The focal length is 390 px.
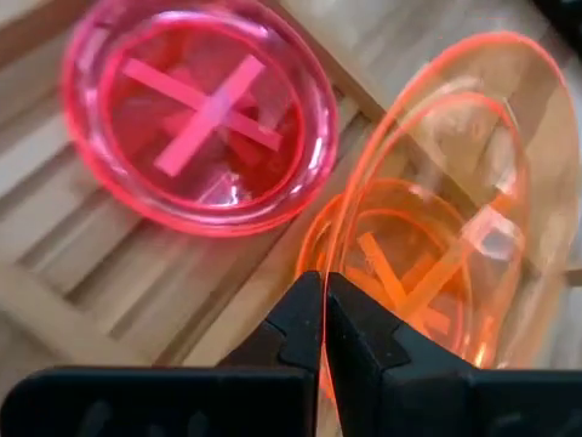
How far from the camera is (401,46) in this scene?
0.348m

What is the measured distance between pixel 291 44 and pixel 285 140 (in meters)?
0.070

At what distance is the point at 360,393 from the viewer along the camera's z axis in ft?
0.228

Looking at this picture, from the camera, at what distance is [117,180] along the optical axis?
0.202 meters

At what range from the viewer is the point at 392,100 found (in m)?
0.304

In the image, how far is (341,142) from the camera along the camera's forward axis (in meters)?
0.290

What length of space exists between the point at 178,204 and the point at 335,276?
14.4 cm

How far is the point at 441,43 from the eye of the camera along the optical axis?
0.375 m

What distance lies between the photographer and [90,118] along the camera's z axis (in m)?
0.205

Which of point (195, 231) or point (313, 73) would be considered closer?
point (195, 231)

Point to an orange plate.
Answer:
[469,182]

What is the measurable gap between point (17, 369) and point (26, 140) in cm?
11.3

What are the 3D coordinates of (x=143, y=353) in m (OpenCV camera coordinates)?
(-0.073, 0.067, 0.194)

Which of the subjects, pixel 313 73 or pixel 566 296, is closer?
pixel 313 73

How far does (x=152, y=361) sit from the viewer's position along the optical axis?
0.196 m

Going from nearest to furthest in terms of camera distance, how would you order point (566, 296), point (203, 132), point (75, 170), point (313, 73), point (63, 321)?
point (63, 321)
point (75, 170)
point (203, 132)
point (313, 73)
point (566, 296)

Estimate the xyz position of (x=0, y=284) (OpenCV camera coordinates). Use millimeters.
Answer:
(-129, 29, 172)

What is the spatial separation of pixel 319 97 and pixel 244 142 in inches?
2.51
